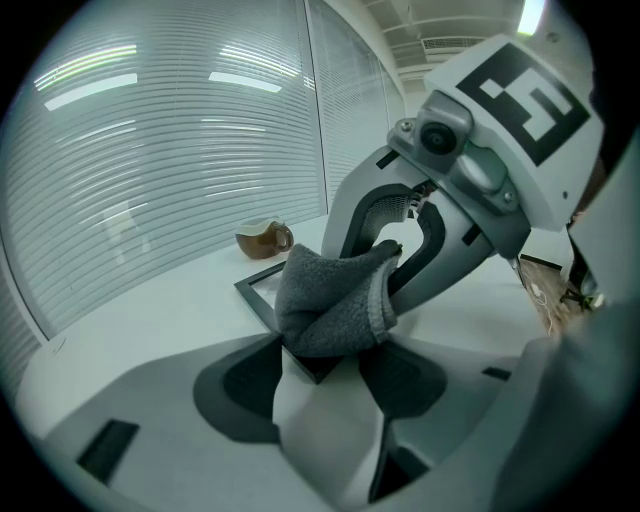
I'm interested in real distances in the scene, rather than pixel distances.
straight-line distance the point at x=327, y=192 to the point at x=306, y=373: 67.9 cm
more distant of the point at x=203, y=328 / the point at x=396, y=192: The point at x=203, y=328
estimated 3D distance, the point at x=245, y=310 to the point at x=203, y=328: 5.4 cm
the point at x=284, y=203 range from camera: 52.9 cm
